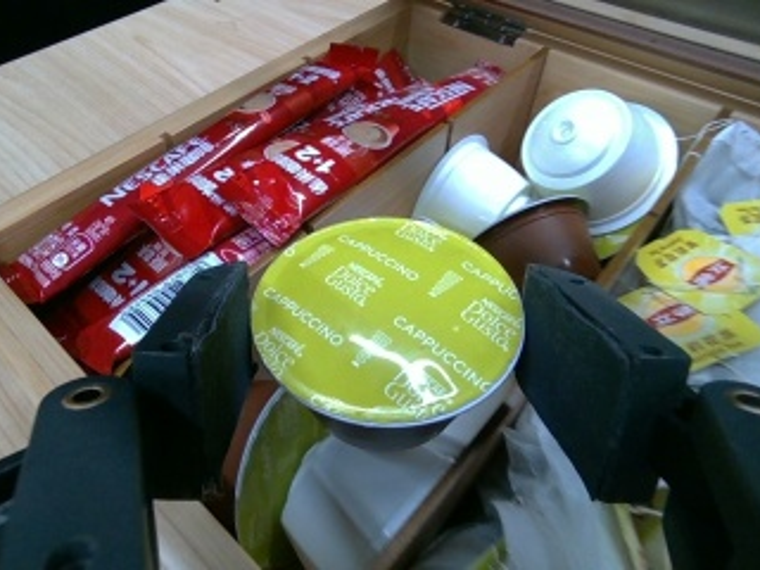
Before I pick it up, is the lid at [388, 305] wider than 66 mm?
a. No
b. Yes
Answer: a
